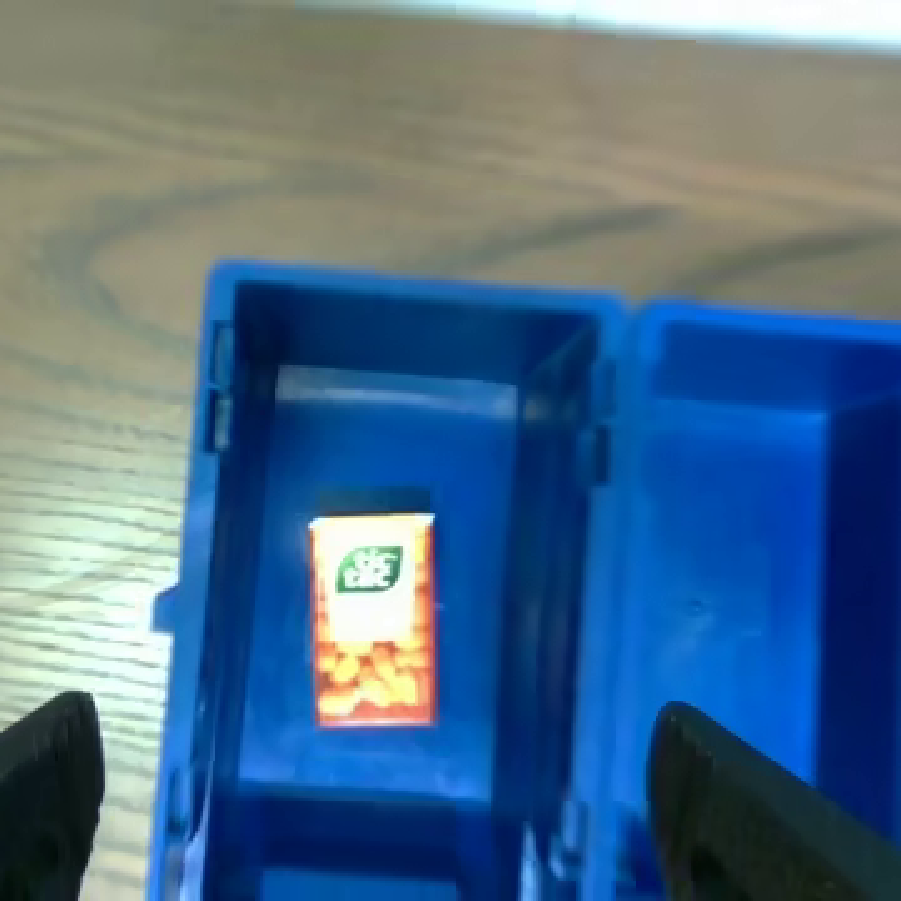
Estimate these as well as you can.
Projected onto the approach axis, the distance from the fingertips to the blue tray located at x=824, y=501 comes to 16.0 centimetres.
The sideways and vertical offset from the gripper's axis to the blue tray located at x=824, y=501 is 13.7 centimetres right and 5.3 centimetres down.
